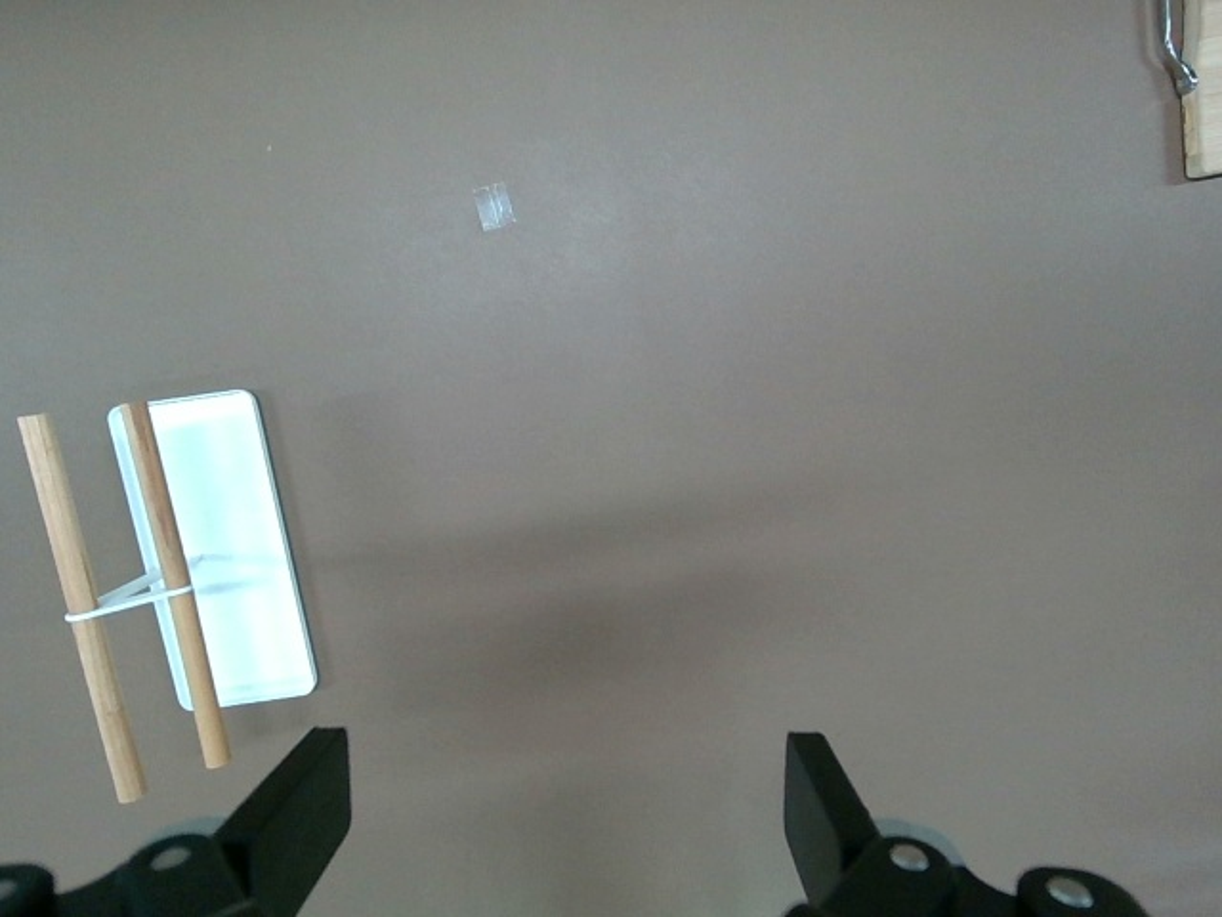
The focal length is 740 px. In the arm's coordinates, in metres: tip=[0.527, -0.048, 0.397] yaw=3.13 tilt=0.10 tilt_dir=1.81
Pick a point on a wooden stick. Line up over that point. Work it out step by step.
Wooden stick: at (41, 440)
Spot straight below the gripper: (590, 453)
Gap right in the image ~ -0.306 m
Gap up in the image ~ 0.036 m
Image right, in the arm's axes = (cos(yaw), sin(yaw)) = (cos(3.13), sin(3.13)) = (-1.000, 0.012)
Image up, in the arm's axes = (-sin(yaw), cos(yaw)) = (-0.012, -1.000)
Move = gap right * image right + gap up * image up = -0.306 * (-1.000, 0.012) + 0.036 * (-0.012, -1.000) = (0.306, -0.040) m
Goal = tip + move = (0.527, -0.048) + (0.306, -0.040) = (0.833, -0.088) m
Distance to move = sqrt(0.306**2 + (-0.040)**2) = 0.309 m
Already lined up (within 0.02 m)? 0.309 >= 0.02, so no
